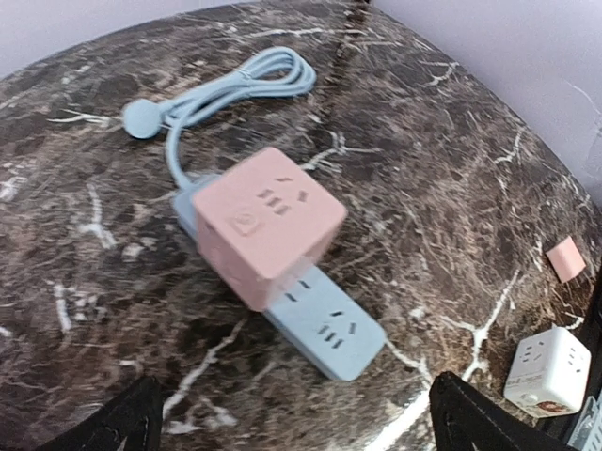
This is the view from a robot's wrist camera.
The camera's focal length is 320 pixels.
Seen from the camera, which direction should I sweep my arm to get from the plug near (x=546, y=382) over to the pale blue power strip near (x=318, y=318): left or right? Format: JSON
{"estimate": "left"}
Wiping the photo from its left edge toward its right edge, which gets reached sooner, the plug near (x=546, y=382) or the pale blue power strip near (x=318, y=318)? Format: JSON
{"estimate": "the pale blue power strip"}
A scan reads the image's pixels row by row starting from the top. Which does it reach first, the pale blue power strip near (x=318, y=318) or the pink plastic socket cube near (x=268, y=221)? Format: JSON
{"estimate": "the pink plastic socket cube"}
